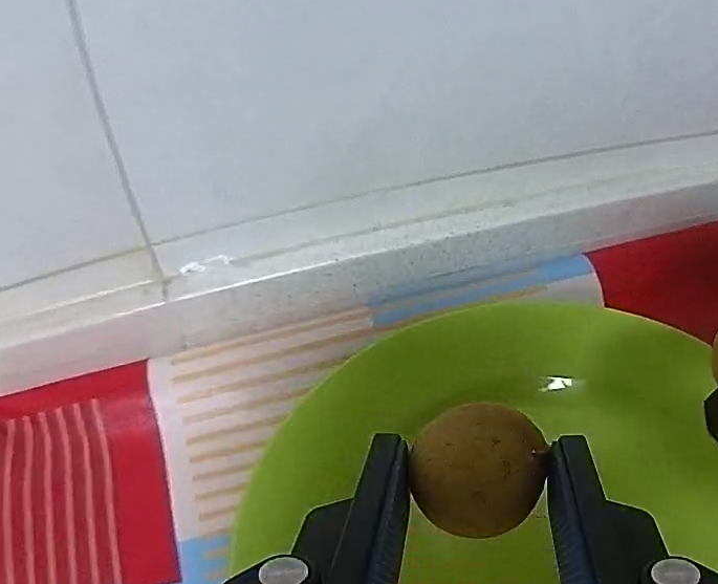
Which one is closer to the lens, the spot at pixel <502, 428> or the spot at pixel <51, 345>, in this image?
the spot at pixel <502, 428>
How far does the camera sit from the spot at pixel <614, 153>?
27.4 centimetres
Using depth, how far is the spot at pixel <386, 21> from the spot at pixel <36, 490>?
22.8 centimetres
